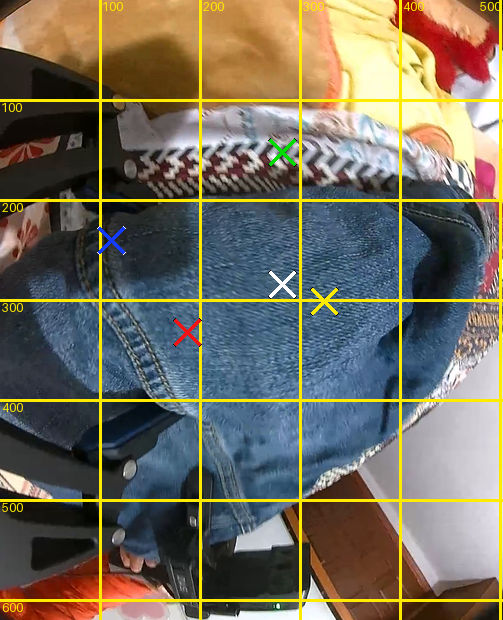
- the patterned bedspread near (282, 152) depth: 12.9 cm
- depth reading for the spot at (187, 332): 7.1 cm
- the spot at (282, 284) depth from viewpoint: 7.3 cm
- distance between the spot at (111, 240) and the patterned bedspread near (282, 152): 11.1 cm
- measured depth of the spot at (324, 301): 7.4 cm
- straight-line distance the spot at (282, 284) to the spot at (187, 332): 3.1 cm
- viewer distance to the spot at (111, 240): 7.0 cm
